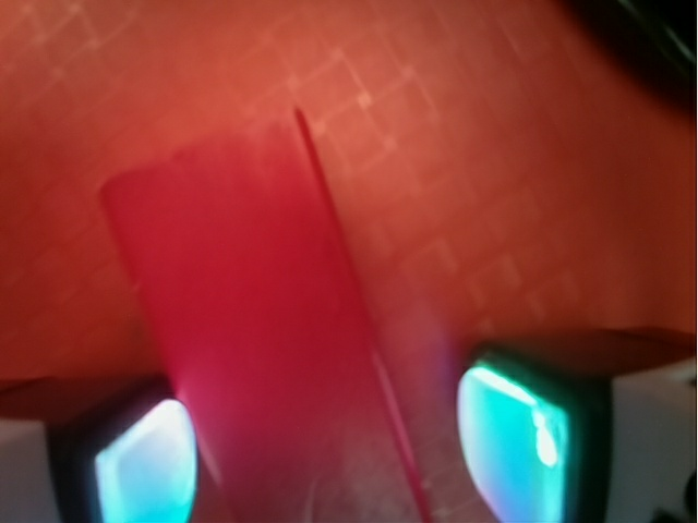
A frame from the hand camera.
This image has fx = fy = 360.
Estimate the true distance between the surface at 529,232 and the surface at 363,177. Report lengths in centimeters. A rough figure will do.

3

The surface at 169,16 is how far from the camera, in centimeters? A rough figure will do.

6

From this vantage point, how far off is the surface at 117,82, in centimeters? A rough figure will do.

7

At what distance from the camera does the surface at 660,295 appear, in centimeters? A rough figure will do.

7

What depth would a depth sensor at the camera report for the surface at 363,177, in centimeters? A rough figure will do.

7

What distance is the surface at 529,232 from the camera at, in centimeters? A rough figure will do.

7

What's the spatial distance between the surface at 660,295 and the surface at 117,82, in centimeters? A rough figure will do.

12

